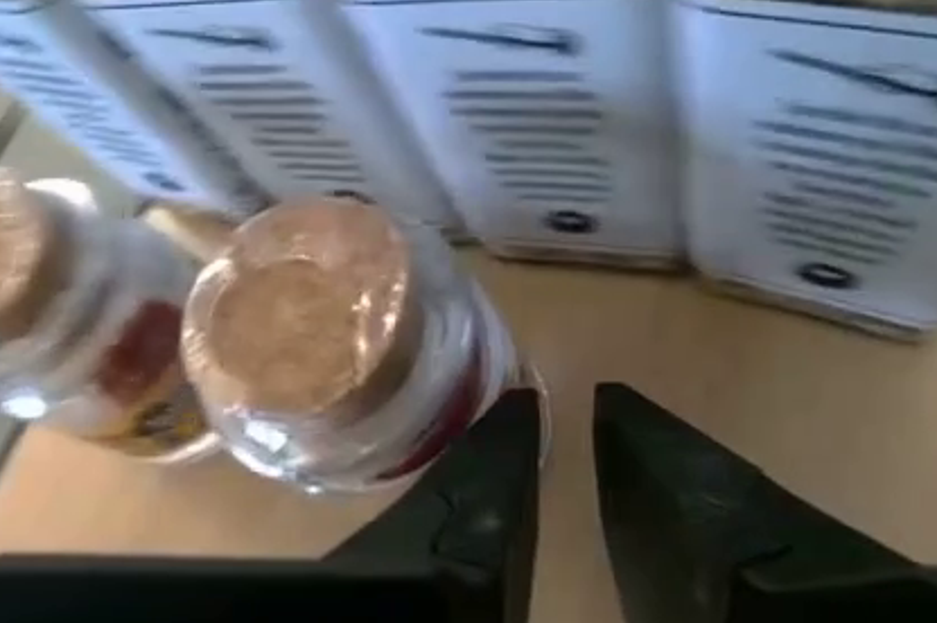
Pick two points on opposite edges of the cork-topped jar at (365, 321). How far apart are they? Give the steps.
Physical size ≈ 3.5 cm
Edges: (217, 432), (450, 258)
Size in the image = √((450 − 217)² + (432 − 258)²) = 291 px
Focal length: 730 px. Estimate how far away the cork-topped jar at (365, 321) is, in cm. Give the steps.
Distance from the camera = focal length × physical size / size in the image = 730 × 3.5 / 291 = 8.8 cm
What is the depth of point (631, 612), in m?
0.088
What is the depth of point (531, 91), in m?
0.097
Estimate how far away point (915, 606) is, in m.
0.037
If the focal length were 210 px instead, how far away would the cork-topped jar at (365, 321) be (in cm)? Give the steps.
Distance from the camera = focal length × physical size / size in the image = 210 × 3.5 / 291 = 2.5 cm
